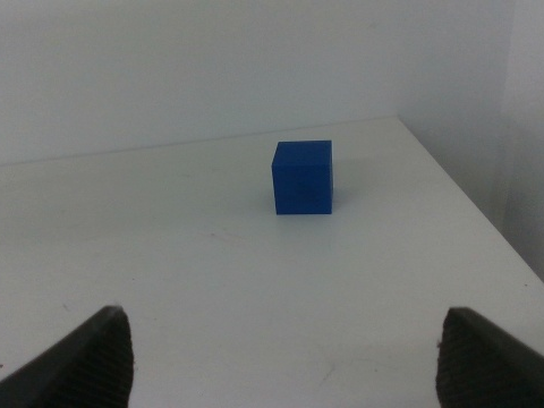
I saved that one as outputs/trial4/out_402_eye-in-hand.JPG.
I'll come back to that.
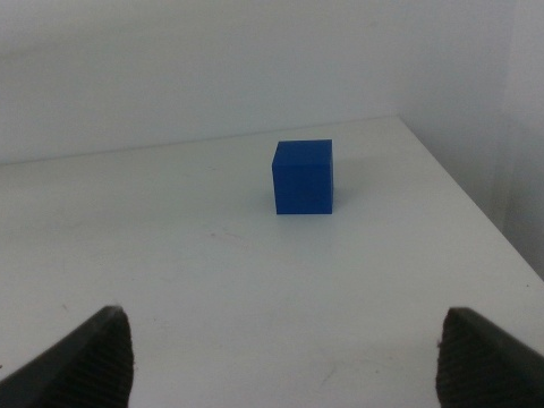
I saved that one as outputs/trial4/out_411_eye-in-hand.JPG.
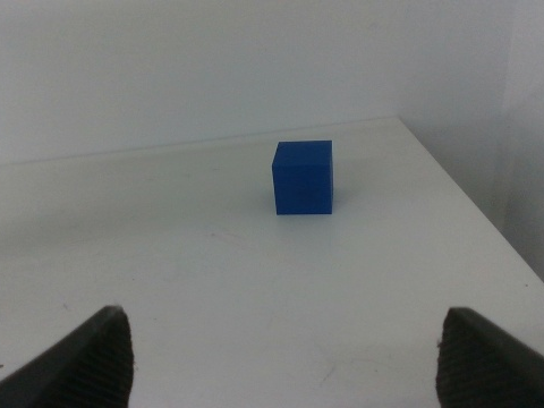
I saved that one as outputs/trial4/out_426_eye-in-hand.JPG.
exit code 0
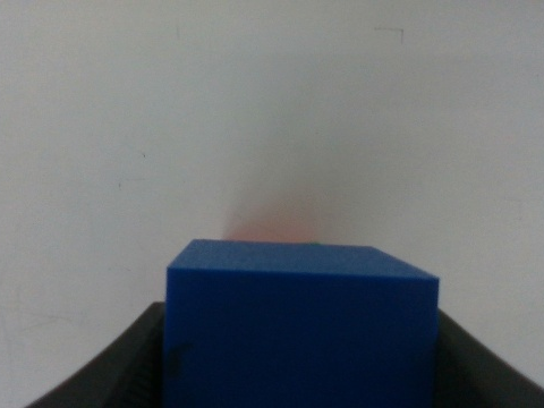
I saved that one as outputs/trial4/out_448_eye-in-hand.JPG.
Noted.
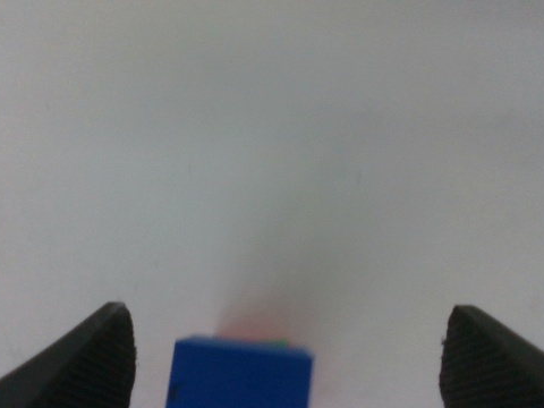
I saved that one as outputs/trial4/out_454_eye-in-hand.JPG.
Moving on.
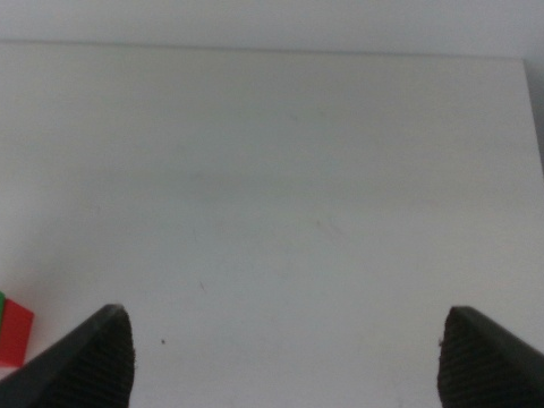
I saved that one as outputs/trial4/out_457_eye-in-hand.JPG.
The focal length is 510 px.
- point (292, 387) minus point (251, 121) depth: -12.8 centimeters.
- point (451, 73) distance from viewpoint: 59.7 centimeters.
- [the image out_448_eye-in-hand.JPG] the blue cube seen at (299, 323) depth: 9.6 centimeters.
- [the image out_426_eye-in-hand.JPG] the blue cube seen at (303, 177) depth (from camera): 43.3 centimeters.
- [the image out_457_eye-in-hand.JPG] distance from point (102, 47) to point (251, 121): 21.5 centimeters.
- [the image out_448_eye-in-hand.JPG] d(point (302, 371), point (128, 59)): 20.8 centimeters.
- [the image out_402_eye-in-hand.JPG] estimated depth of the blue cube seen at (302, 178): 43.4 centimeters.
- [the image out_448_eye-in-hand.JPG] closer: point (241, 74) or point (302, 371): Point (302, 371).
